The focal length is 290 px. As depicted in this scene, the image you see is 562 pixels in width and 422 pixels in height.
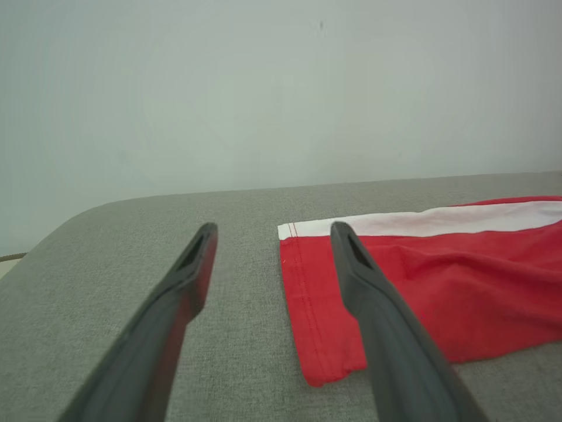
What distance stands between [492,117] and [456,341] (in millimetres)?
575

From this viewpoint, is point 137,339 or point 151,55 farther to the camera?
point 151,55

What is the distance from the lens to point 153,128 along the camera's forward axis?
53.3 centimetres

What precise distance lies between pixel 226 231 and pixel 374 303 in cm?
26.4

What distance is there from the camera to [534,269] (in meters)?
0.203

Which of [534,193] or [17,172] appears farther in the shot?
[17,172]

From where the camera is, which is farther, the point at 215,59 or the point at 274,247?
the point at 215,59

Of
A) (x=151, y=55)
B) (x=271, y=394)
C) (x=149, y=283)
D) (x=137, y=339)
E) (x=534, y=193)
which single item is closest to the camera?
(x=137, y=339)

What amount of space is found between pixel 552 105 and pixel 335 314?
70.6 cm

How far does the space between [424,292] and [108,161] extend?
23.11 inches

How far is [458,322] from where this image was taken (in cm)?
19.0

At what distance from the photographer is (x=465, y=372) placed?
184 millimetres

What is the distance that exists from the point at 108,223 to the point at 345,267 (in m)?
0.374

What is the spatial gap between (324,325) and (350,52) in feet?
1.586

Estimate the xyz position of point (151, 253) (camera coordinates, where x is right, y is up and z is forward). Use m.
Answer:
(-0.137, -0.045, 0.297)

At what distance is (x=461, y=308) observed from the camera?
0.633 feet

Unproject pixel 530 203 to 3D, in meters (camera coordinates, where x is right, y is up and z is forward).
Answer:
(0.248, 0.008, 0.284)

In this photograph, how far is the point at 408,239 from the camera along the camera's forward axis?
10.28 inches

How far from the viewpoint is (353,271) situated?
3.25 inches

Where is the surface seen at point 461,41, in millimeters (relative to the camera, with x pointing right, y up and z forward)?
(329, 309, 510)

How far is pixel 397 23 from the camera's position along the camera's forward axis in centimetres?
49.0

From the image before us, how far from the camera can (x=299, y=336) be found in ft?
0.645

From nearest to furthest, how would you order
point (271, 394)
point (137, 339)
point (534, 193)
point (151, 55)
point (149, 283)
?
1. point (137, 339)
2. point (271, 394)
3. point (149, 283)
4. point (534, 193)
5. point (151, 55)
